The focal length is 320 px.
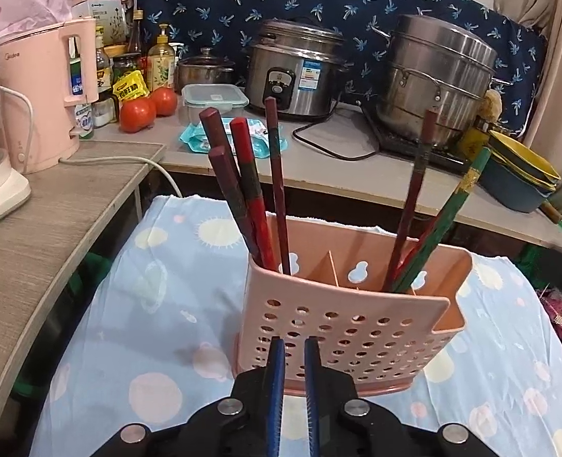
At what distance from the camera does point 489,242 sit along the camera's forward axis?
70.8cm

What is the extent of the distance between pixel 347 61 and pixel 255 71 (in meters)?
0.393

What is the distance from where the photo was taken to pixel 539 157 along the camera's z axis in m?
0.685

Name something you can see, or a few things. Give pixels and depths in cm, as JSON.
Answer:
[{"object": "blue dotted cloth", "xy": [128, 319], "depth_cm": 28.9}]

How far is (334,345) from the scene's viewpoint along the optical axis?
0.216 meters

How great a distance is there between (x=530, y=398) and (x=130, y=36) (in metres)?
1.219

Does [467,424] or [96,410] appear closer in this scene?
[96,410]

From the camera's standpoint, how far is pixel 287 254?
23.5cm

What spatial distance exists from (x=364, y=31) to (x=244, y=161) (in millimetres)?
998

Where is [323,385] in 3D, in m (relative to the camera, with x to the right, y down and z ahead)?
(0.012, 0.047, 0.086)

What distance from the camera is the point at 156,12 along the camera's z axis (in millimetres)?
853

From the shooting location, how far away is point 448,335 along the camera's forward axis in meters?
0.224

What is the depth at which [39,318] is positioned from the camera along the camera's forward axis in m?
0.231

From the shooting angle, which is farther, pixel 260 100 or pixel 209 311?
pixel 260 100

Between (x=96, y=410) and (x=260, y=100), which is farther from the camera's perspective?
(x=260, y=100)

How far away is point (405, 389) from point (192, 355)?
0.217 meters

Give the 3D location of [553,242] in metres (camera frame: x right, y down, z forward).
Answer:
(0.697, 0.013, 0.594)

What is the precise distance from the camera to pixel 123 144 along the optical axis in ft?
1.719
